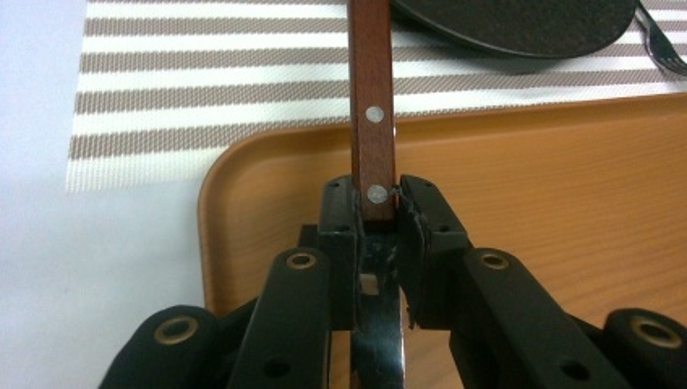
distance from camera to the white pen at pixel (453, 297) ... Not found
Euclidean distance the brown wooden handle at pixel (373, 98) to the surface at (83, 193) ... 5 inches
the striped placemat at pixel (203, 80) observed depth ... 7 inches
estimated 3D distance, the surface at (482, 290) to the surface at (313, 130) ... 4 inches
